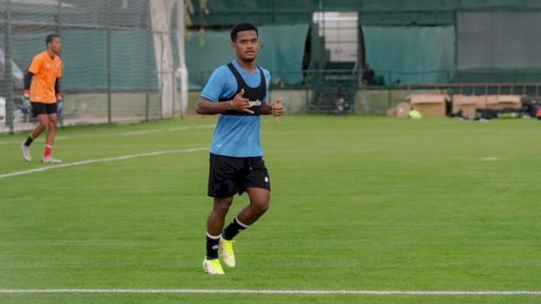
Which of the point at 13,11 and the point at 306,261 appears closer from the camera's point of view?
the point at 306,261

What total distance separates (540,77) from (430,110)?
543cm

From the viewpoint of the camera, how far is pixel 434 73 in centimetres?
4997

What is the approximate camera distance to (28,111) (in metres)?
34.1

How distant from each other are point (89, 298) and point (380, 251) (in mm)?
3291

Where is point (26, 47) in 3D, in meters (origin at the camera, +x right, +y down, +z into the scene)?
(-6.18, -2.64, 35.25)

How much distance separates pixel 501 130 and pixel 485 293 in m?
25.4

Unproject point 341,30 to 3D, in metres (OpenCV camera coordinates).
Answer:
(2.65, -4.50, 51.59)

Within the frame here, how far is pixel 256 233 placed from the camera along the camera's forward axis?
13547 millimetres

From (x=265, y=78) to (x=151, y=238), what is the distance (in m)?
2.72

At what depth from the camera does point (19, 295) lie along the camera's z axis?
9.95m

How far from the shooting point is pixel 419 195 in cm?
1728

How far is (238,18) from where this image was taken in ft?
167

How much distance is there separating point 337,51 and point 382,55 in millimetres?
2005

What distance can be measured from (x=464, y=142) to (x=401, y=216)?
14494mm

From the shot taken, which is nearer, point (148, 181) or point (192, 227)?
point (192, 227)

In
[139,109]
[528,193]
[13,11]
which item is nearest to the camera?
[528,193]

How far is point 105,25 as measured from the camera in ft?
125

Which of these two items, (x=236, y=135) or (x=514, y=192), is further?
(x=514, y=192)

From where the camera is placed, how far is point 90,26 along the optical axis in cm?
3703

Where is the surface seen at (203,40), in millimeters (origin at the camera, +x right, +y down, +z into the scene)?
(-2429, -4049, 50312)

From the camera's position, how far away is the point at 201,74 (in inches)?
1996

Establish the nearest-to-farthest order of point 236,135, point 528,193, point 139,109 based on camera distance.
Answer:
point 236,135
point 528,193
point 139,109
